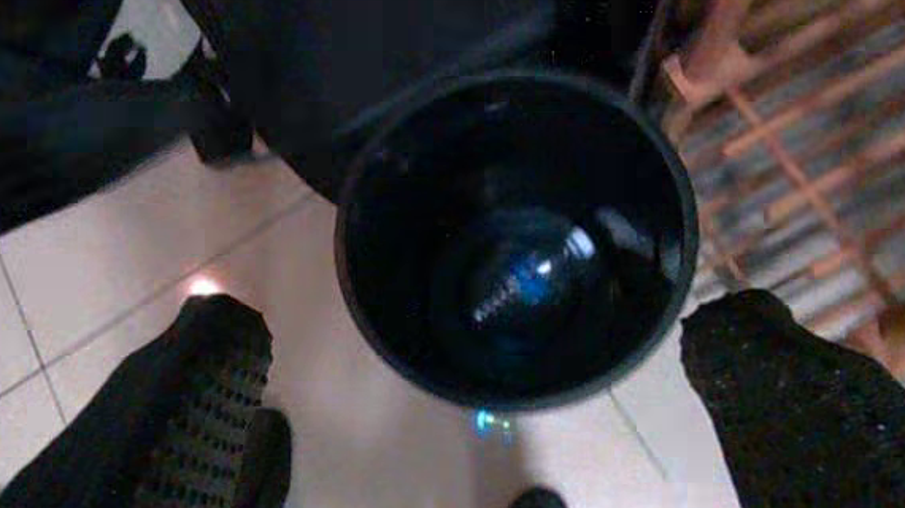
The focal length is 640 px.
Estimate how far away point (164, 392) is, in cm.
7.0
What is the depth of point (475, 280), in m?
0.637
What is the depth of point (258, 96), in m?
0.499
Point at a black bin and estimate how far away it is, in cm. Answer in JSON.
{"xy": [516, 240], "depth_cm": 63.6}
